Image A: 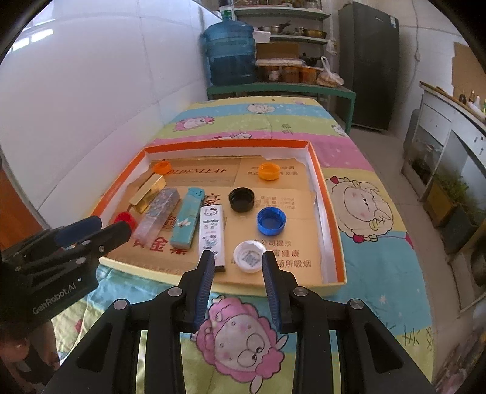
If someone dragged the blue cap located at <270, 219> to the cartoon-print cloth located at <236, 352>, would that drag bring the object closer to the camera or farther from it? Closer.
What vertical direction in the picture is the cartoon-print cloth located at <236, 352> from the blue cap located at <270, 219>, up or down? Down.
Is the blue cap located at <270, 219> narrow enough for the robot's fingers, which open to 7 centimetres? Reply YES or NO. YES.
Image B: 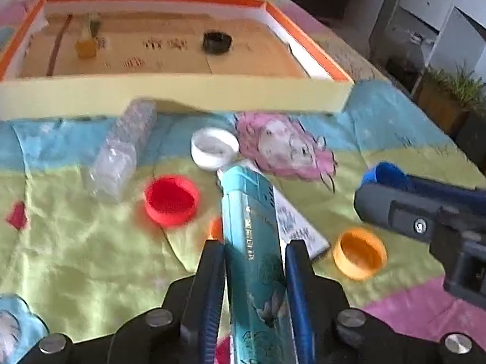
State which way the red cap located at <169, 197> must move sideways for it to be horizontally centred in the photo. Right.
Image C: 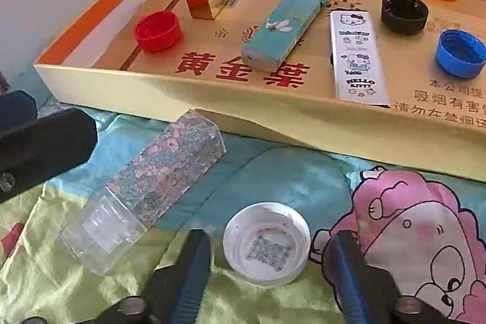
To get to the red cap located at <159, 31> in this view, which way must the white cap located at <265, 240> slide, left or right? Left.
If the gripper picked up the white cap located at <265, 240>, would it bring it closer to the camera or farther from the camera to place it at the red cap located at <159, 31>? Farther.
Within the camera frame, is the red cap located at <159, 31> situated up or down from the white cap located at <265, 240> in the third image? Up.
